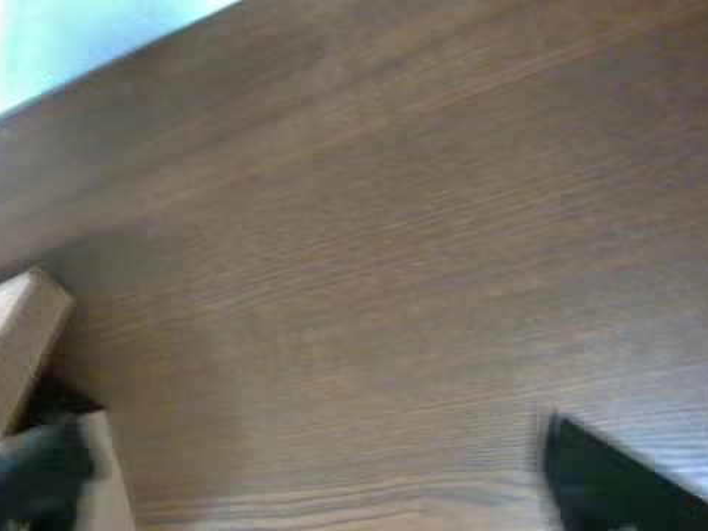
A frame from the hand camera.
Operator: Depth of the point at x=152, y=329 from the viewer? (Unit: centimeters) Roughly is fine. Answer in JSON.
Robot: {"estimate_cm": 39}
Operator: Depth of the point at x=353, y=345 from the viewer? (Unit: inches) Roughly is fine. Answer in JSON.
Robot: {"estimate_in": 14}
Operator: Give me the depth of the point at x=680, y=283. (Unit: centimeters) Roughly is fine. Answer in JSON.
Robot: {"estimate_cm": 31}
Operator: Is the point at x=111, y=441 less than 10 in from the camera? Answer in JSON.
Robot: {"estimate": false}
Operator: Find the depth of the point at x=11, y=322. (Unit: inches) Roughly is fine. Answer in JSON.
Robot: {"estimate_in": 13}
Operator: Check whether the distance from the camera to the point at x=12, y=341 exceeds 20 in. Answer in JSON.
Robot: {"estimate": false}
